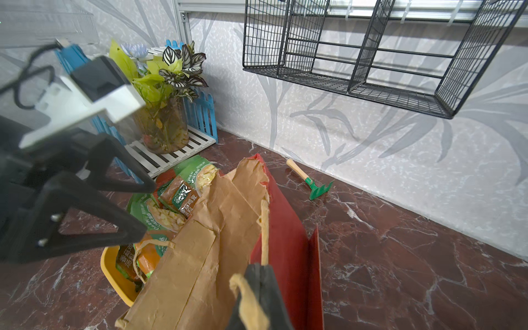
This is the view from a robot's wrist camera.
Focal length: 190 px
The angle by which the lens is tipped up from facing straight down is 52°.
